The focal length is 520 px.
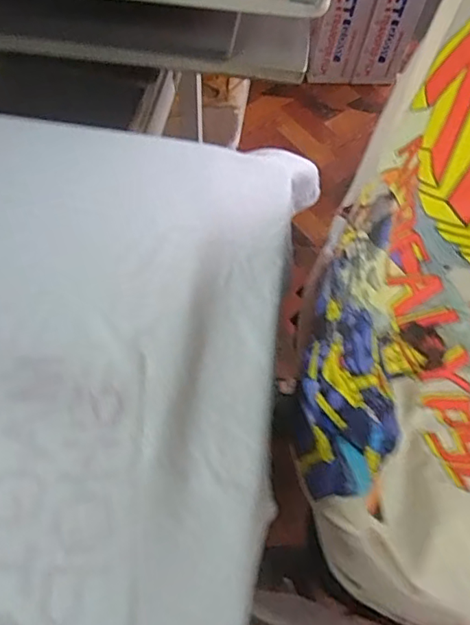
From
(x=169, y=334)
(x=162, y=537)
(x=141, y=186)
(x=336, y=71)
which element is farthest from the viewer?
(x=336, y=71)

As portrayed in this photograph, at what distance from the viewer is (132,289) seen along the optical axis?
450mm

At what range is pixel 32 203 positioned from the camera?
0.469 metres

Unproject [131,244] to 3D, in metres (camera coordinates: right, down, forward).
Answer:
(-0.095, -0.066, 0.467)

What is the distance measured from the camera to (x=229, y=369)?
1.433 ft

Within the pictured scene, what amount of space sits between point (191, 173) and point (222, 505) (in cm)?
28.8

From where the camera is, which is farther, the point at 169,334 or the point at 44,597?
the point at 169,334

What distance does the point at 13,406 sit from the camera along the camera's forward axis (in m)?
0.404

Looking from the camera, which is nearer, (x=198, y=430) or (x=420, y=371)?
(x=420, y=371)

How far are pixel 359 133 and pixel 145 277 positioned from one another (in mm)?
1494

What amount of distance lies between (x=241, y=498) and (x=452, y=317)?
0.212m

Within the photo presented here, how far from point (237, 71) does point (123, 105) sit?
0.642 ft

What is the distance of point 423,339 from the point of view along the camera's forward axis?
276 millimetres

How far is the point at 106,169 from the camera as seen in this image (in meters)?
0.490

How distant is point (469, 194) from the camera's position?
23.3 cm

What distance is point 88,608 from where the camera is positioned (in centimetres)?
37.0

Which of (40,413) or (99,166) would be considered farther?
(99,166)

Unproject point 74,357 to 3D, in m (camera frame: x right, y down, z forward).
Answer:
(-0.126, 0.029, 0.420)

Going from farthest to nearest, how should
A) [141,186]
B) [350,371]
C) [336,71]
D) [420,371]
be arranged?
[336,71] > [141,186] > [350,371] > [420,371]

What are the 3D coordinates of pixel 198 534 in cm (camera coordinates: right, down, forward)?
(-2.6, 13.8, 39.3)

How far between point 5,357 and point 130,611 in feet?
0.622

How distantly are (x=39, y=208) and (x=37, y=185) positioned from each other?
0.083ft

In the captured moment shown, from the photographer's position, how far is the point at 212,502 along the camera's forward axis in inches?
15.77
